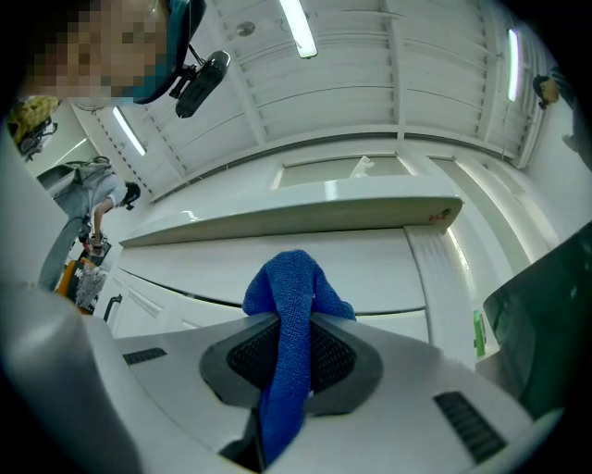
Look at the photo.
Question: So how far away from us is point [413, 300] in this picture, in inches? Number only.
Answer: 3.9

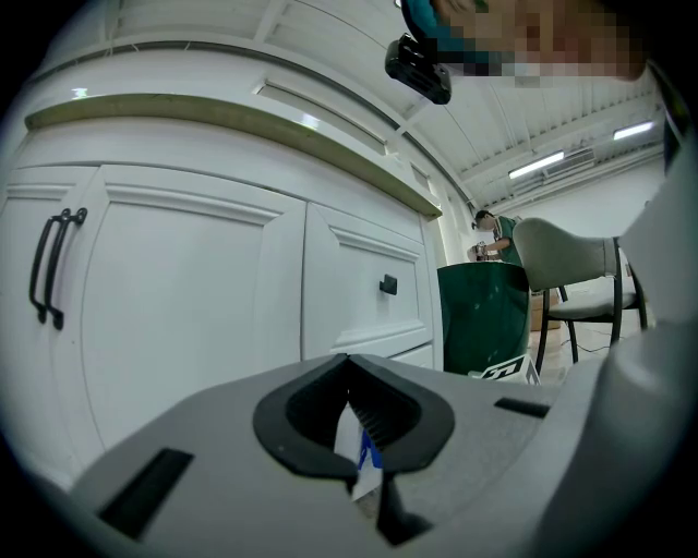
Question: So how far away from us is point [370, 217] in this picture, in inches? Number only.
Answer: 11.1

